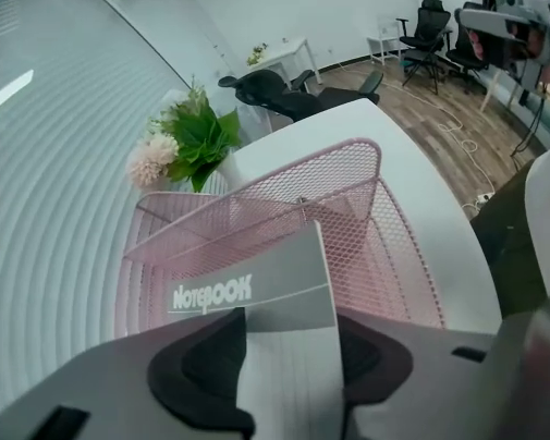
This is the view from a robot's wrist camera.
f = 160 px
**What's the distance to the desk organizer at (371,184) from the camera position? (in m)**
0.138

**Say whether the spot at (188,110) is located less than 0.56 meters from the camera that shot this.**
yes

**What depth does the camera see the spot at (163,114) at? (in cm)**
24.3

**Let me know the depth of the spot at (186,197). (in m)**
0.249

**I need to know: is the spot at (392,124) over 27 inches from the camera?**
no

